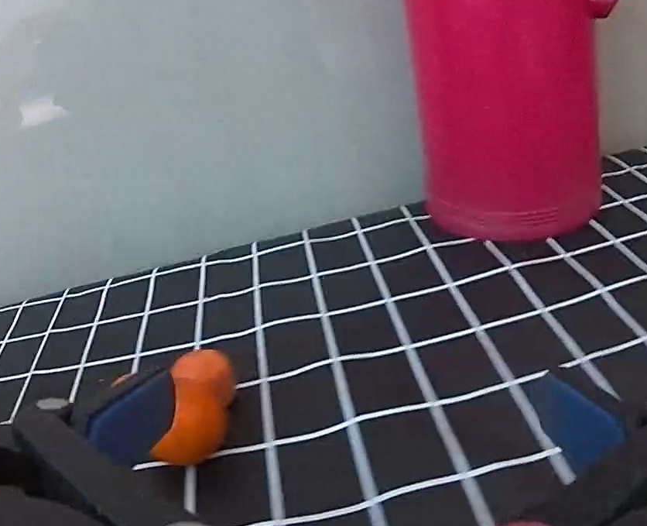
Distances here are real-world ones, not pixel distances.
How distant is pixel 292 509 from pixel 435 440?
6.8cm

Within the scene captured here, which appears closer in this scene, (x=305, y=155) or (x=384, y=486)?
(x=384, y=486)

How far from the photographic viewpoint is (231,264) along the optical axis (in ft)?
1.38

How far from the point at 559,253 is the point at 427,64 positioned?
152 mm

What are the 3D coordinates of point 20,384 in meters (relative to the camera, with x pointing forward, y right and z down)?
(0.331, -0.196, 0.080)

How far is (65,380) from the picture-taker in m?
0.33

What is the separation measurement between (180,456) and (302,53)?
0.31 metres

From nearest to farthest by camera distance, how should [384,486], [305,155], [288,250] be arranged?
[384,486], [288,250], [305,155]

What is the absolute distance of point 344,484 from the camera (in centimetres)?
23.1

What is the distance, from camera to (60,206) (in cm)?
44.4

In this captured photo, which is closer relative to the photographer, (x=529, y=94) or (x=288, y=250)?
(x=529, y=94)

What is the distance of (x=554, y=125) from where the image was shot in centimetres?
34.3

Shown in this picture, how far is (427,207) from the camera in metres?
0.43

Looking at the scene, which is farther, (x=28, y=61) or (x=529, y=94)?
(x=28, y=61)

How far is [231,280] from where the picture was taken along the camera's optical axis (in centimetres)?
39.8

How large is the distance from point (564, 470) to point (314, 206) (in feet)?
1.03

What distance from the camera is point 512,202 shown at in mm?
365

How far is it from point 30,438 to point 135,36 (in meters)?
0.39

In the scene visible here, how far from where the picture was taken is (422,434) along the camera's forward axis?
24.6 cm

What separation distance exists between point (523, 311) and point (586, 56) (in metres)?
0.17

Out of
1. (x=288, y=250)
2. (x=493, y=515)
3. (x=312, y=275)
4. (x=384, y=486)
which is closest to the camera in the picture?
(x=493, y=515)

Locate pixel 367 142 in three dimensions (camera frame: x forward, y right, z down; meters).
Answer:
(0.457, 0.035, -0.097)

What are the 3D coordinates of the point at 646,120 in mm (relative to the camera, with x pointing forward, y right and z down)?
(479, 309, -135)
